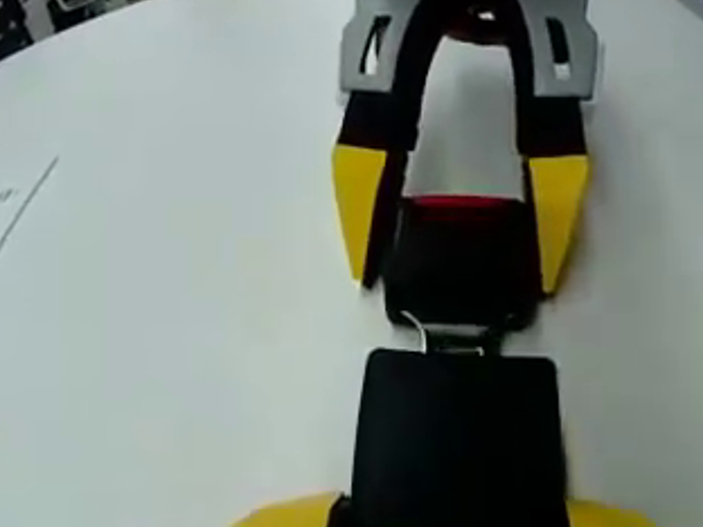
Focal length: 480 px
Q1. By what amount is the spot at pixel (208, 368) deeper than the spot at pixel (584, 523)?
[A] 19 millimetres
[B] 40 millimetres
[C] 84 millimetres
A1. [C]

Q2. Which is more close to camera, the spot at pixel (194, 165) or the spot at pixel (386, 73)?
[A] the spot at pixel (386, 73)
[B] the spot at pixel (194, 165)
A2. [A]

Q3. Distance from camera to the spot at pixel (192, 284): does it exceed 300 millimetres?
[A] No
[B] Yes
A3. [A]

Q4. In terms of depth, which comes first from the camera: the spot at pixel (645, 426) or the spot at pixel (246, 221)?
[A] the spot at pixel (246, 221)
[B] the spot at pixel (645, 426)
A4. [B]

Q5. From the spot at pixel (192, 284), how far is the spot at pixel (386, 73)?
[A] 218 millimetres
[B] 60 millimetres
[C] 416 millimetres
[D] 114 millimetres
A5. [D]

